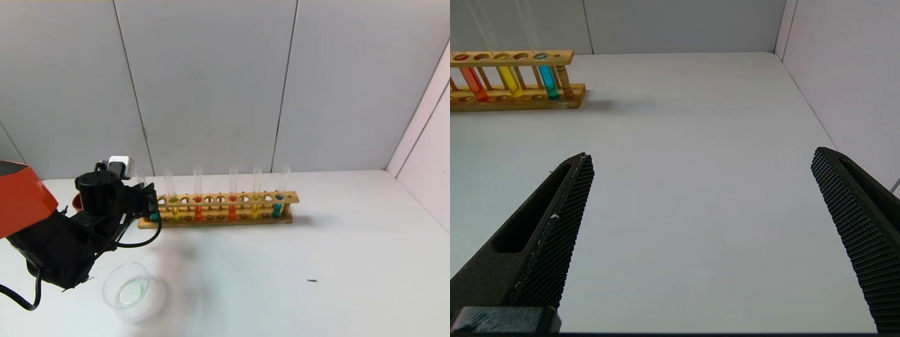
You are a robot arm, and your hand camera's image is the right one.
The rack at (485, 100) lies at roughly 0.512 meters from the camera.
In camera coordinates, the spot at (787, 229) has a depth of 0.328 meters.
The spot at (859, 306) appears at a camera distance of 0.261 meters.
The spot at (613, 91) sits 0.580 meters from the camera.
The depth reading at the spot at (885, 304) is 0.078 meters.
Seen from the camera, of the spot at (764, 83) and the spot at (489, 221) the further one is the spot at (764, 83).
